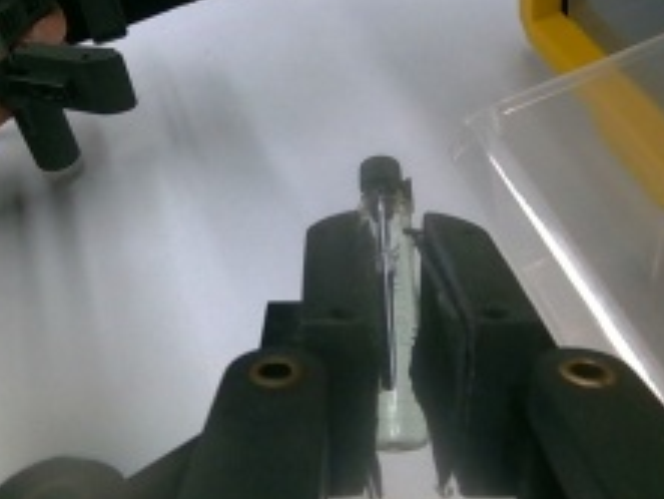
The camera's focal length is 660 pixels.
How far does the camera sit from point (115,88)? (Unit: inches) No need to be exact. Don't use digits. nine inches
Which is closer: point (238,25), point (533,16)? point (533,16)
How far back from the lens is point (148,121)? (Unit: inches) No need to be exact. Don't use digits. fifteen inches
In this picture, how far from the camera is point (118,217)? (Unit: inches) No need to be exact. Don't use digits. thirteen inches
What is the distance between the camera and point (458,37)? (Unit: inches) No need to be exact. Don't use digits. fourteen inches
Does point (557,452) lie beyond 3 inches of the camera? (Y/N) N
